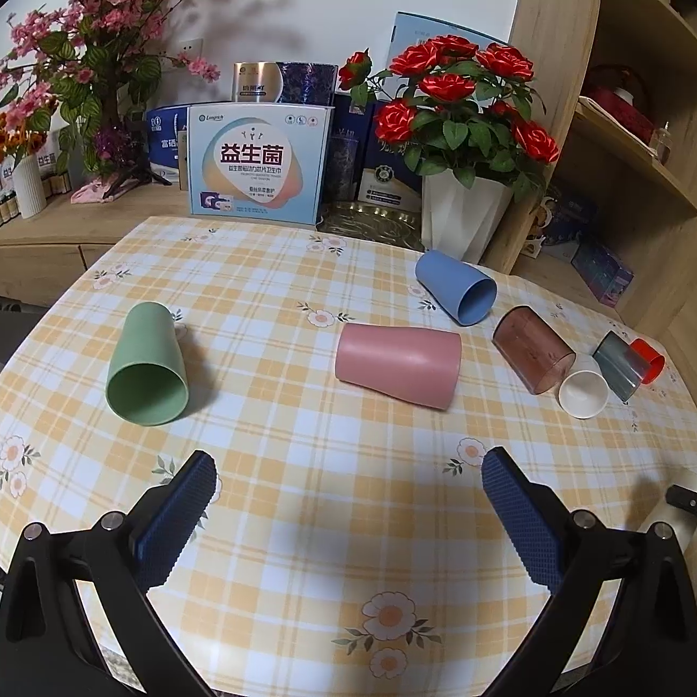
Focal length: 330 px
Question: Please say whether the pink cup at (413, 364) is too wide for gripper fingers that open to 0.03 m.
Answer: yes

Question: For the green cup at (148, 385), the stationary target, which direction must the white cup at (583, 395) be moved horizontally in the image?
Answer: left

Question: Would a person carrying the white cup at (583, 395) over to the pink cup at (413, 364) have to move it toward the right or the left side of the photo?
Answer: left

